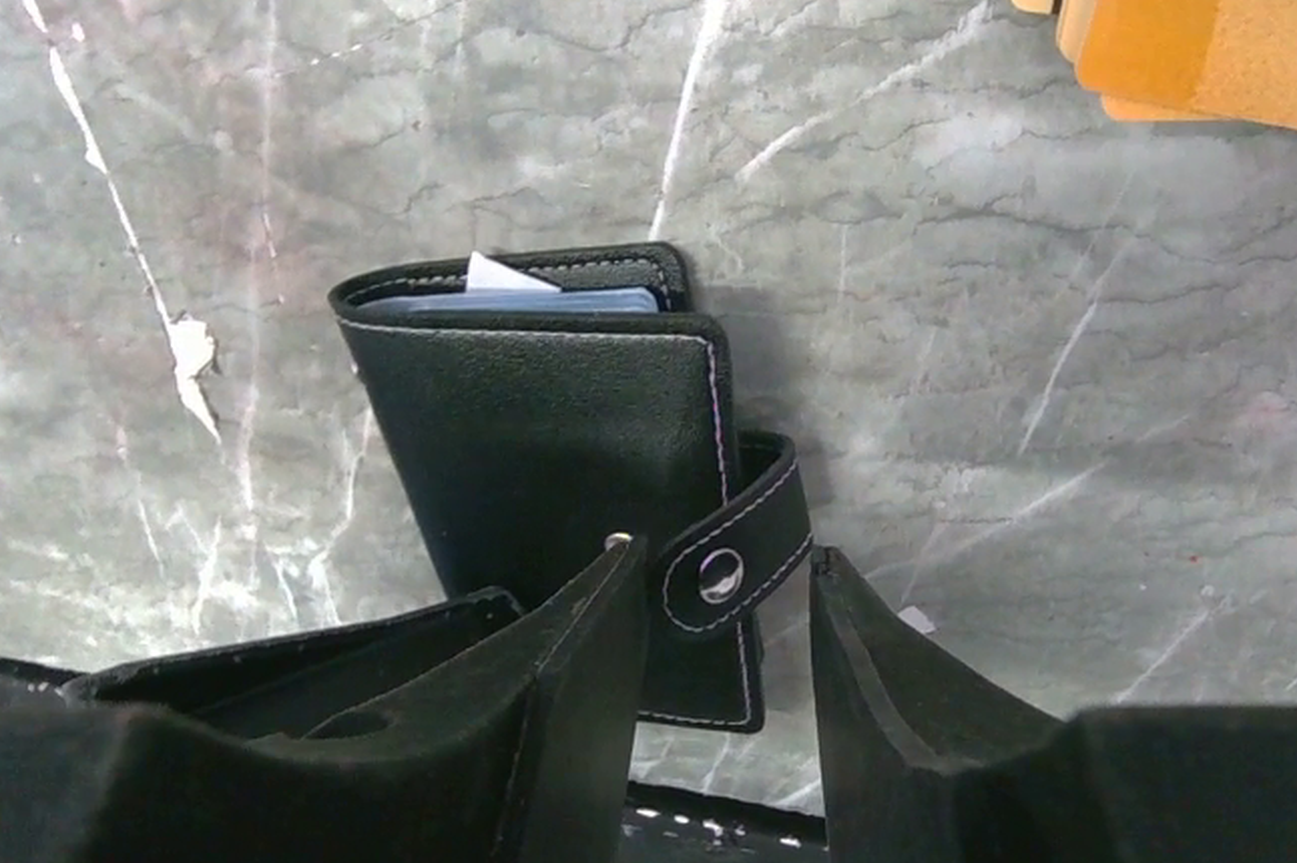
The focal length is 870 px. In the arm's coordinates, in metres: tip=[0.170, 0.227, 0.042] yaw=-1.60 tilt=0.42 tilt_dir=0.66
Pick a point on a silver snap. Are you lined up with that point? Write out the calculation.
Silver snap: pixel (719, 570)
Spot straight below the gripper: (723, 556)
Offset right in the picture ≈ -0.001 m
Offset up in the picture ≈ -0.003 m
Picture right, in the arm's axes = (cos(yaw), sin(yaw)) = (cos(-1.60), sin(-1.60)) = (-0.029, -1.000)
Picture up, in the arm's axes = (-sin(yaw), cos(yaw)) = (1.000, -0.029)
Move = offset right * picture right + offset up * picture up = -0.001 * (-0.029, -1.000) + (-0.003) * (1.000, -0.029) = (-0.003, 0.001) m
Target = tip + move = (0.170, 0.227) + (-0.003, 0.001) = (0.167, 0.228) m
Distance to move = sqrt((-0.003)^2 + 0.001^2) = 0.003 m
Lined up (within 0.02 m)? 0.003 < 0.02, so yes
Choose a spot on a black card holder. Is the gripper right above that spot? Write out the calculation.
Black card holder: pixel (567, 442)
Spot straight below the gripper: (723, 556)
Offset right in the picture ≈ -0.034 m
Offset up in the picture ≈ 0.011 m
Picture right, in the arm's axes = (cos(yaw), sin(yaw)) = (cos(-1.60), sin(-1.60)) = (-0.029, -1.000)
Picture up, in the arm's axes = (-sin(yaw), cos(yaw)) = (1.000, -0.029)
Move = offset right * picture right + offset up * picture up = -0.034 * (-0.029, -1.000) + 0.011 * (1.000, -0.029) = (0.012, 0.034) m
Target = tip + move = (0.170, 0.227) + (0.012, 0.034) = (0.182, 0.261) m
Distance to move = sqrt(0.012^2 + 0.034^2) = 0.036 m
Lined up (within 0.02 m)? 0.036 >= 0.02, so no
